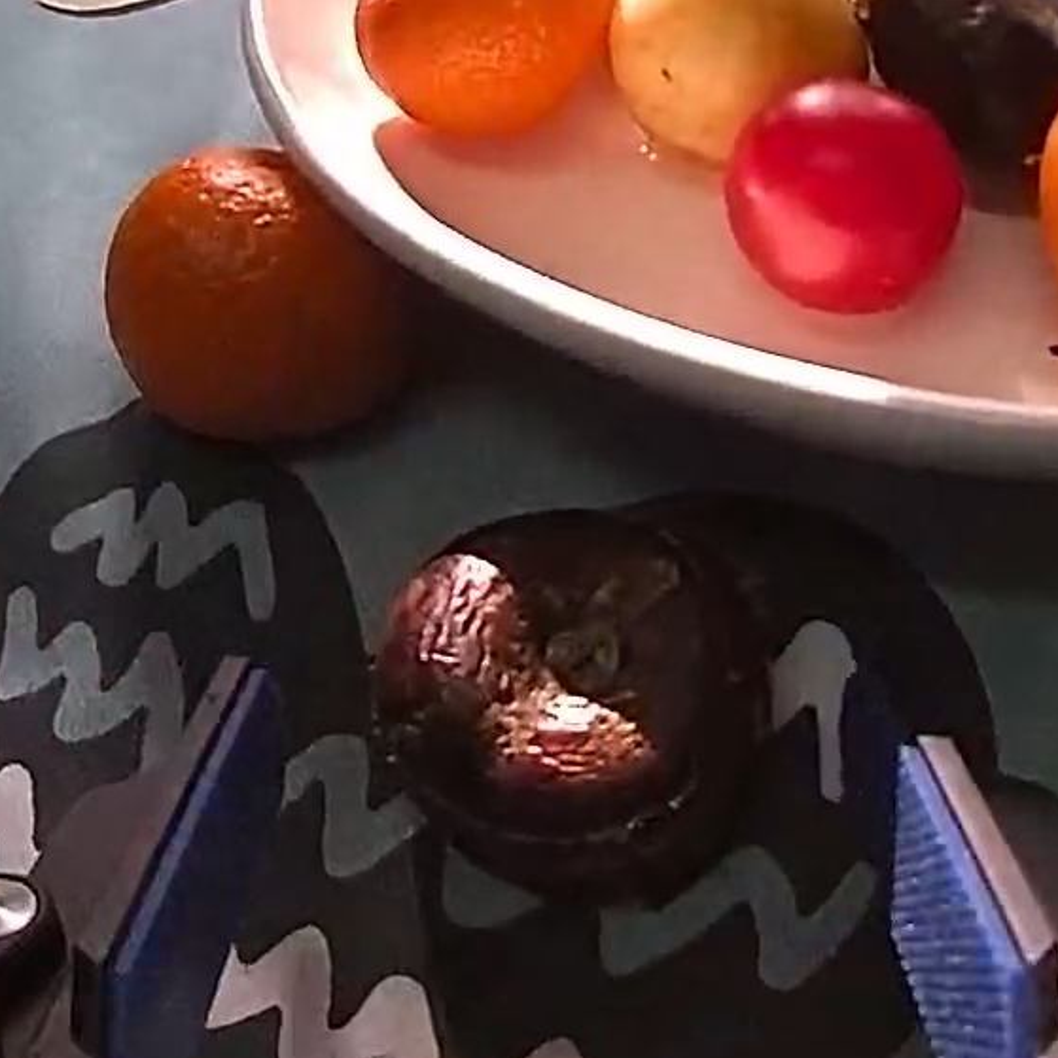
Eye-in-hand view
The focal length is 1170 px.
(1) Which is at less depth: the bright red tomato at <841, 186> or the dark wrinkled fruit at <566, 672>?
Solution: The dark wrinkled fruit
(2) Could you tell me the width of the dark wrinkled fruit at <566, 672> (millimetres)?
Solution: 40 millimetres
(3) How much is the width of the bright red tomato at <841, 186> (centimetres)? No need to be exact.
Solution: 3 centimetres
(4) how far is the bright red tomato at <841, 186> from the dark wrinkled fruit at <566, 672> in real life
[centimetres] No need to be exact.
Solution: 7 centimetres
